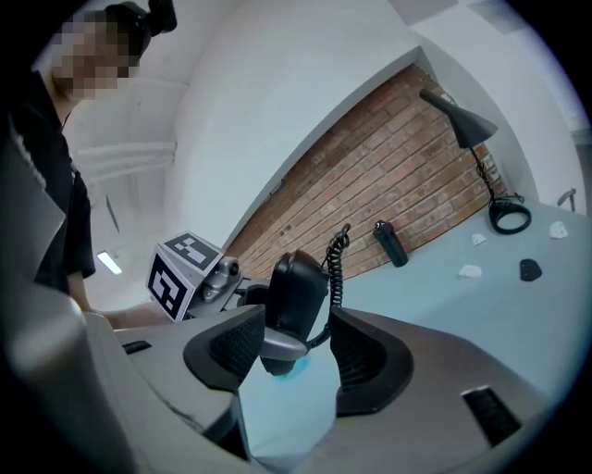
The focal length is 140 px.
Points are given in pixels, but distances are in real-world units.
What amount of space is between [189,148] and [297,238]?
4.208 ft

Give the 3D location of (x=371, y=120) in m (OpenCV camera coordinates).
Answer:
(0.310, -0.481, 0.435)

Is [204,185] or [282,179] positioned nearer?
[282,179]

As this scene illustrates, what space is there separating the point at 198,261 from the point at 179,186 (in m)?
1.77

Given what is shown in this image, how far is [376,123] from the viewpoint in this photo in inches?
16.94

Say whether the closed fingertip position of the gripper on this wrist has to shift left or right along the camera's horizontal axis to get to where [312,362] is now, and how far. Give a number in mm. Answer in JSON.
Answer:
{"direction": "right", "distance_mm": 57}

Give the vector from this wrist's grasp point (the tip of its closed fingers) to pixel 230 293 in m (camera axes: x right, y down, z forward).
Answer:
(-0.069, 0.013, 0.041)

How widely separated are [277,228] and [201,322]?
0.83m

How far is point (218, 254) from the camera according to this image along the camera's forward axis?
16.3 centimetres

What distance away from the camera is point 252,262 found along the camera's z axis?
1143mm

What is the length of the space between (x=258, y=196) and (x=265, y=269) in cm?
59.8

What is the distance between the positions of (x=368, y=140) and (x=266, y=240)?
0.82m

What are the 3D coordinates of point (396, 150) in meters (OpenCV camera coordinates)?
(0.398, -0.347, 0.432)

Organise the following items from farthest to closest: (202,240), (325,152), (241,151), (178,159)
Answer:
(178,159) → (241,151) → (325,152) → (202,240)

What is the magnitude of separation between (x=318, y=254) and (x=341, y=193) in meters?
0.35

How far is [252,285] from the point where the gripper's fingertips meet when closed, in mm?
97

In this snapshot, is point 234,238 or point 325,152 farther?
point 234,238

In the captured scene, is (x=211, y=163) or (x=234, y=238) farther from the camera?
(x=234, y=238)

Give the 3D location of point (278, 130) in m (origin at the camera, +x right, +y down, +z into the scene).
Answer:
(-0.075, -0.465, 0.521)

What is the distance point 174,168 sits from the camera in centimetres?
126.6

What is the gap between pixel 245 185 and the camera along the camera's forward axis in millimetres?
721

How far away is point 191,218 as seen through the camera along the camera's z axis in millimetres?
1297

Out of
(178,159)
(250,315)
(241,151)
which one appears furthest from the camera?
(178,159)

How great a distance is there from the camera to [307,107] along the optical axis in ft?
1.41

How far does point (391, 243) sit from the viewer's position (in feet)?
1.57

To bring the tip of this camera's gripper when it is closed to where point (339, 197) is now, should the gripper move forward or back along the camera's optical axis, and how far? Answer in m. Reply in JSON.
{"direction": "forward", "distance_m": 0.513}

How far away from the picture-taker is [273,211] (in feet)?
2.78
